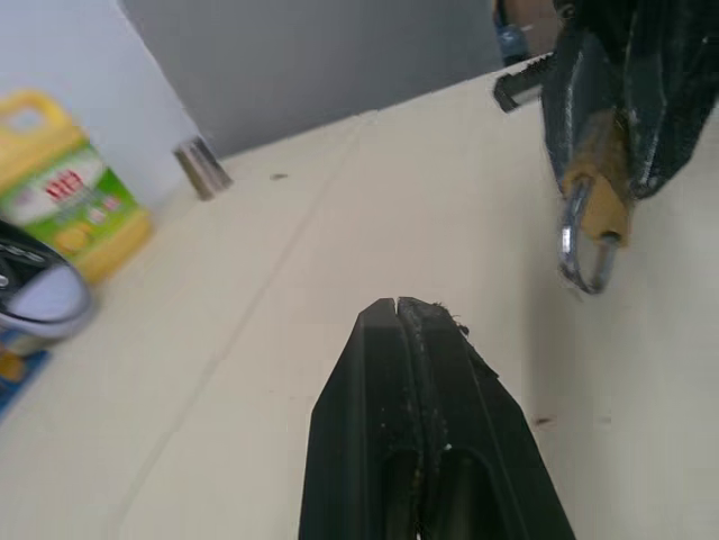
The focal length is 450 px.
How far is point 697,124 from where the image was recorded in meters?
0.09

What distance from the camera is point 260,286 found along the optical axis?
36.4 cm

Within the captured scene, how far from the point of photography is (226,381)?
0.29 m

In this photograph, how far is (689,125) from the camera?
8.8 centimetres

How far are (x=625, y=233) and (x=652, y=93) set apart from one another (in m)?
0.03

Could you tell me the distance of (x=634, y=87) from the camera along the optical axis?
0.10 metres

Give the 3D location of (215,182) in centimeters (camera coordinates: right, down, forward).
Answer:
(-19.5, -12.2, 60.0)

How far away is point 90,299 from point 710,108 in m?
0.50

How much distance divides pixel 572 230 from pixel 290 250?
31.5 cm

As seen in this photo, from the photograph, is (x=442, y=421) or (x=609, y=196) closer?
(x=442, y=421)

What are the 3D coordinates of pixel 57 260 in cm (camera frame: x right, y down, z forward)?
(-29.1, -1.2, 42.3)

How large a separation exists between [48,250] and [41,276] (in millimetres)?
34

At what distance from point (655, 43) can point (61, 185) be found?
53.0 centimetres

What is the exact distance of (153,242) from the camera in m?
0.56

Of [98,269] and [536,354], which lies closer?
[536,354]

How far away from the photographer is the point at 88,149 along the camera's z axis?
1.629 ft

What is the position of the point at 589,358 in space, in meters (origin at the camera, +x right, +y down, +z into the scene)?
(0.103, 0.038, 0.197)

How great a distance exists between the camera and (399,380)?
68 mm

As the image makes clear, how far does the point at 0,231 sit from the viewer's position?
0.40 metres

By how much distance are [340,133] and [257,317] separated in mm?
352

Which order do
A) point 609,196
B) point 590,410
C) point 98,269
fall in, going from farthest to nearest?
point 98,269 > point 590,410 > point 609,196

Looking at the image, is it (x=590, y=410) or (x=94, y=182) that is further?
(x=94, y=182)

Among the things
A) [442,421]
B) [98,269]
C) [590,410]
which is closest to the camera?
[442,421]
